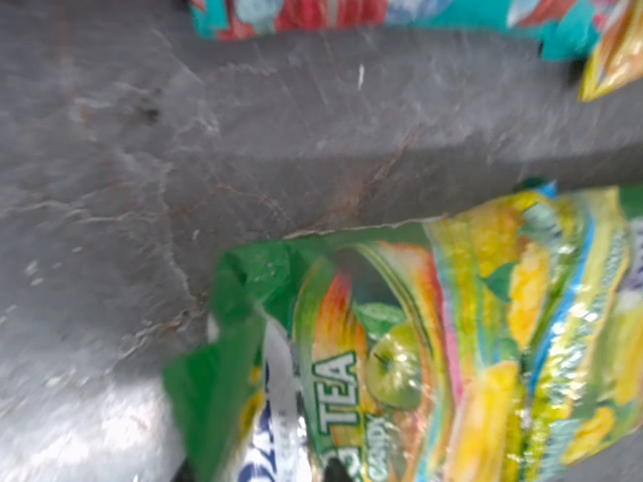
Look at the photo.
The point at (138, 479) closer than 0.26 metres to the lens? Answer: yes
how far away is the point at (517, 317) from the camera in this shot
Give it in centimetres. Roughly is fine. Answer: approx. 11 centimetres
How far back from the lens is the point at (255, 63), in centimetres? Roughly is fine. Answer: approx. 11 centimetres
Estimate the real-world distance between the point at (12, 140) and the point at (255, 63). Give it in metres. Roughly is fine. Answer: approx. 0.07 metres
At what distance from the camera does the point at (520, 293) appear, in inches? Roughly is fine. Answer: approx. 5 inches
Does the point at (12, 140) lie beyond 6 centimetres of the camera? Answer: yes
